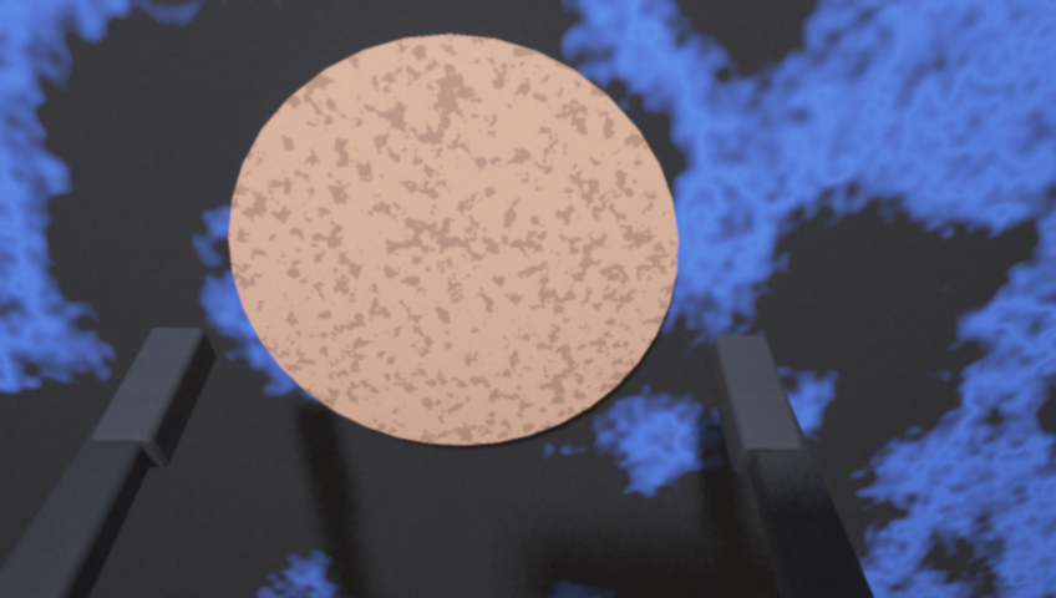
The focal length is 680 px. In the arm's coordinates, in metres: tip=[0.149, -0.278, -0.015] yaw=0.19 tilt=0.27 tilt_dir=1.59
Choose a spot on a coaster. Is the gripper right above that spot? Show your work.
Coaster: pixel (453, 239)
Spot straight below the gripper: (468, 255)
Gap right in the image ≈ -0.003 m
Gap up in the image ≈ 0.004 m
Image right, in the arm's axes = (cos(yaw), sin(yaw)) = (cos(0.19), sin(0.19)) = (0.982, 0.189)
Image up, in the arm's axes = (-sin(yaw), cos(yaw)) = (-0.189, 0.982)
Move = gap right * image right + gap up * image up = -0.003 * (0.982, 0.189) + 0.004 * (-0.189, 0.982) = (-0.004, 0.003) m
New position = tip + move = (0.149, -0.278) + (-0.004, 0.003) = (0.145, -0.275) m
Distance to move = sqrt((-0.004)^2 + 0.003^2) = 0.005 m
Lined up (within 0.02 m)? 0.005 < 0.02, so yes
